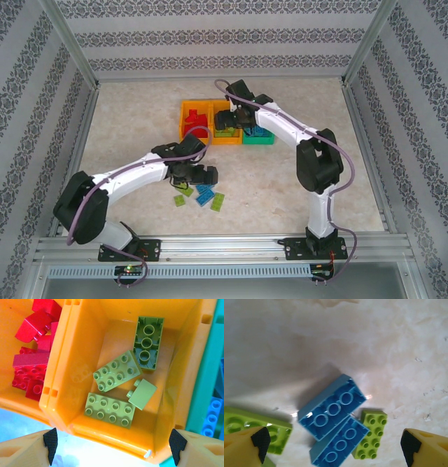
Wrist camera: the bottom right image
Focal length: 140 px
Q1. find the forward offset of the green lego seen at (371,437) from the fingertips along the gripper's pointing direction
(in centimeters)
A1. Approx. 5.7 centimeters.

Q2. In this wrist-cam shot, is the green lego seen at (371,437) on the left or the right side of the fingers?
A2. right

